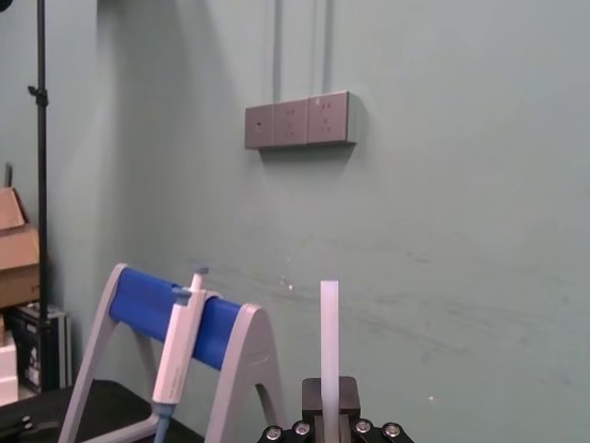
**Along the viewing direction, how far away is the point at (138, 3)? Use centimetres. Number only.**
122.1

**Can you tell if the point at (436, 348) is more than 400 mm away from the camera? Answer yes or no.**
Yes

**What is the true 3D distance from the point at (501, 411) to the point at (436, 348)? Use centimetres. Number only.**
12.7

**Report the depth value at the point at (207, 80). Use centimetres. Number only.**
102.7

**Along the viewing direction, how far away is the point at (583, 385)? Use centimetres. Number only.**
53.8

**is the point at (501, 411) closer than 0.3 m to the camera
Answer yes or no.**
No

